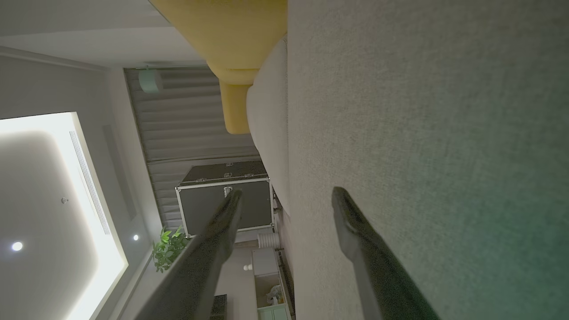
1. The surface at (337, 180) is how far from the surface at (43, 165) in m?
Looks like 3.19 m.
2. whether the surface at (63, 124) is farther from the viewer than the surface at (502, 241)
Yes or no?
yes
3. Let me know the depth of the surface at (73, 38). In m, please.
1.52 m from the camera.
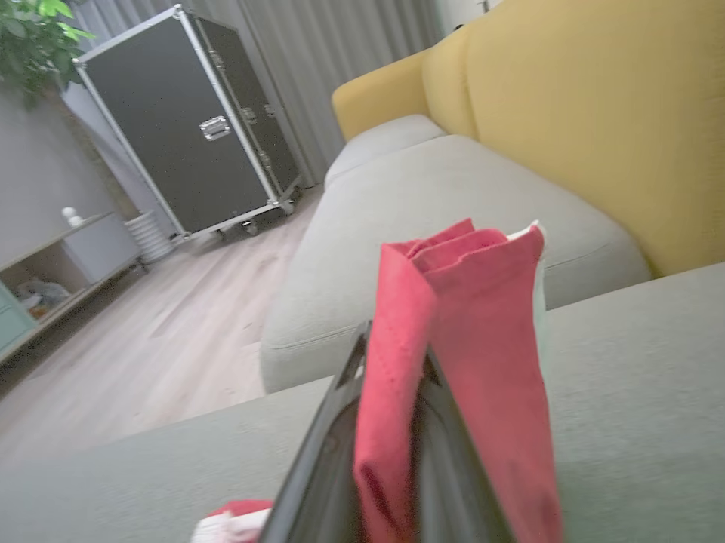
4. The surface at (378, 154) is how far from the surface at (258, 77) in m?
Looks like 2.16 m.
5. whether the surface at (313, 183) is farther from the viewer than the surface at (415, 133)
Yes or no?
yes
6. Let me know the depth of the surface at (263, 77). In m, please.
3.18 m from the camera.
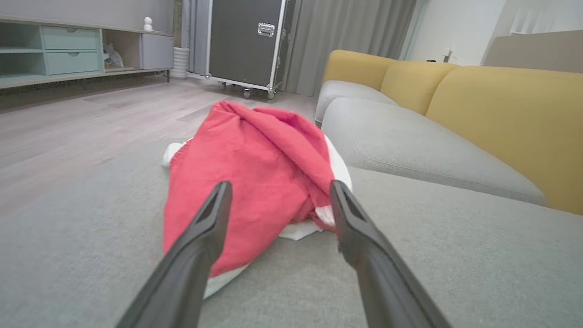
7. The surface at (379, 148) is how far from the surface at (90, 105) in m?
Looks like 1.85 m.
8. whether the surface at (428, 149) is farther from the viewer than the surface at (239, 297)
Yes or no?
yes
9. Let me know the depth of the surface at (78, 4). In m, please.
1.79 m from the camera.
